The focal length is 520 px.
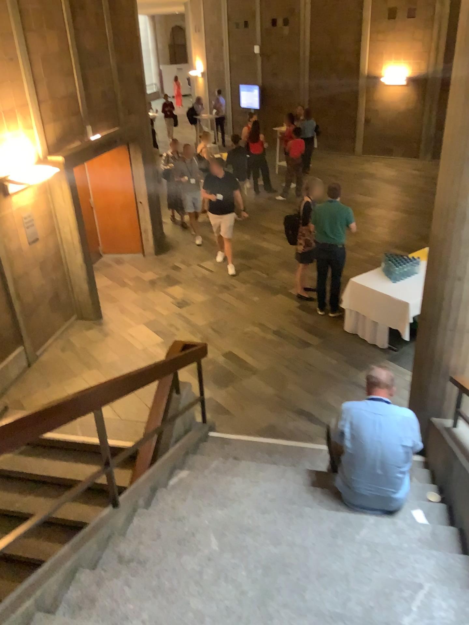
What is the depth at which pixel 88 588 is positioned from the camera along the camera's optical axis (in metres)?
2.38

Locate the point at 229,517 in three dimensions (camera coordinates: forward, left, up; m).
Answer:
(3.20, 0.02, -1.31)

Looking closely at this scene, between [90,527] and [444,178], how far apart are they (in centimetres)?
324

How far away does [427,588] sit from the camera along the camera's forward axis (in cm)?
244

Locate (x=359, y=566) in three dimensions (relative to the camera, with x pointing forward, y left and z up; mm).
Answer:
(2646, -641, -1332)

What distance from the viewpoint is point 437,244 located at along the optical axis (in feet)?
12.6

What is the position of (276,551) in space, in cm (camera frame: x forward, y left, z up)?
(279, -23, -132)

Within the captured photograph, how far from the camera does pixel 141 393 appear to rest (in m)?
3.12

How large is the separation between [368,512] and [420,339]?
1547 millimetres

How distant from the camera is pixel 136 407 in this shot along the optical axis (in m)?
3.08

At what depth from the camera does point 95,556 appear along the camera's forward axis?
8.47 ft

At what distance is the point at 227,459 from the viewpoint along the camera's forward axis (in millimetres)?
4188

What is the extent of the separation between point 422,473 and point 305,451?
3.24 feet

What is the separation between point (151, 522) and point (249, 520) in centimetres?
59

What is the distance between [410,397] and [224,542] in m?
2.24

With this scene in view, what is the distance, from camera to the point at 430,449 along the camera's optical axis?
164 inches

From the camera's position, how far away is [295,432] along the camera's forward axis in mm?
4723
